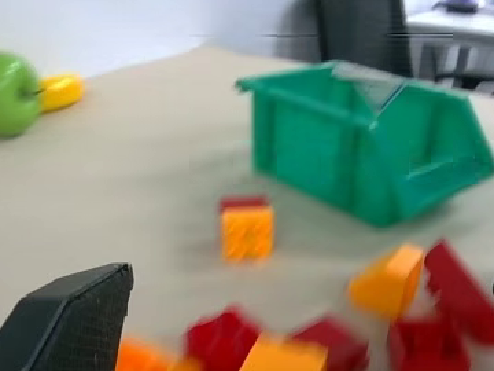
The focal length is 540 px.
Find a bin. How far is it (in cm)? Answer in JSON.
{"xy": [365, 158], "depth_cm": 38.1}
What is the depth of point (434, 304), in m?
0.299
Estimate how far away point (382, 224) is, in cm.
39.7
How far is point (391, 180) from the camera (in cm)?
37.4
